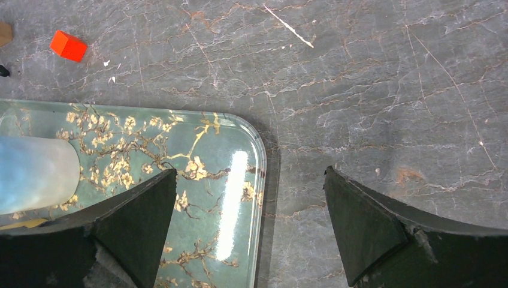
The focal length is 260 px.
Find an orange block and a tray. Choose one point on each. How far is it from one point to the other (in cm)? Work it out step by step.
Orange block: pixel (67, 46), depth ≈ 31.7 cm
Tray: pixel (129, 141), depth ≈ 29.8 cm
Difference in the image plane ≈ 14.6 cm
Depth difference = 31.7 - 29.8 = 1.9 cm
Distance = sqrt(difference in the image plane^2 + depth difference^2) = sqrt(14.6^2 + 1.9^2) = 14.7 cm
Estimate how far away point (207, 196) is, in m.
0.260
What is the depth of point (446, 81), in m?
0.197
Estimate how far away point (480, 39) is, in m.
0.190
